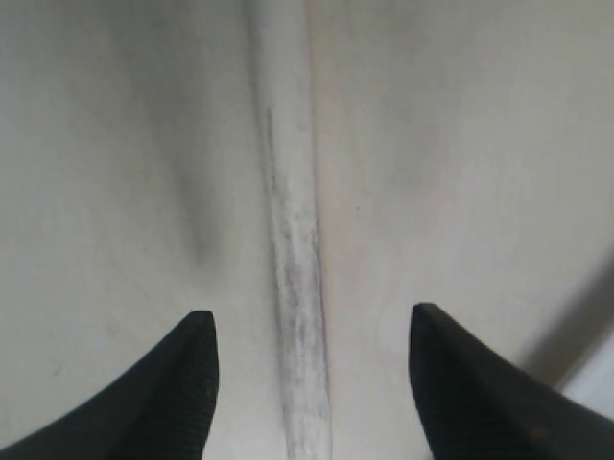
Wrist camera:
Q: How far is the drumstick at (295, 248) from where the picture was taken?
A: 132 millimeters
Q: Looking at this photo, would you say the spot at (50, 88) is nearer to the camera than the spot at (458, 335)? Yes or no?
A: no
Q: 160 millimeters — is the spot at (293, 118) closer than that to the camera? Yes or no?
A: yes
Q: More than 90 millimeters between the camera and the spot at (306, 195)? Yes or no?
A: yes
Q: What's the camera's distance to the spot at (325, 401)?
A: 146 millimeters
